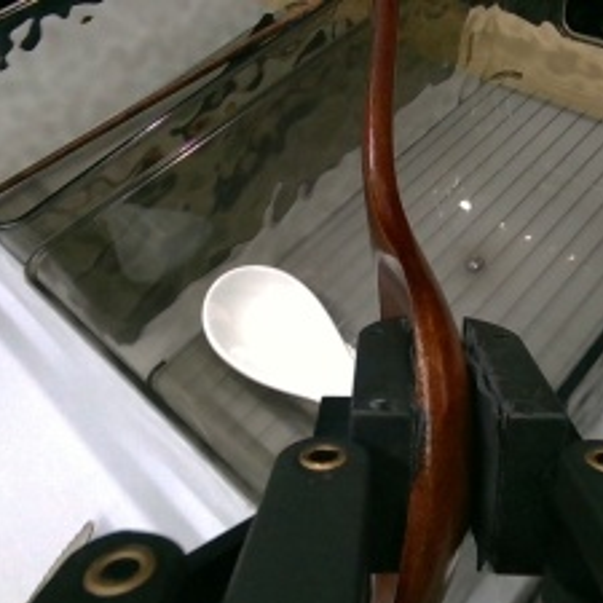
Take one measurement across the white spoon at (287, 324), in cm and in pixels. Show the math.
True size: about 4.2 cm
Edges: (259, 382), (306, 288)
Apparent size = sqrt((306 - 259)^2 + (382 - 288)^2) = 105 px
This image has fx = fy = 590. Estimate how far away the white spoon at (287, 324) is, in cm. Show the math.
Distance from the camera = focal length * true size / apparent size = 590 * 4.2 / 105 = 23.6 cm
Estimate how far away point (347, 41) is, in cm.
24.9
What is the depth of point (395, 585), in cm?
7.6
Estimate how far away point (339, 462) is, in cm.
6.9
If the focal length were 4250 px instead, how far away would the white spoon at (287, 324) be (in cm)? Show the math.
Distance from the camera = focal length * true size / apparent size = 4250 * 4.2 / 105 = 170.0 cm
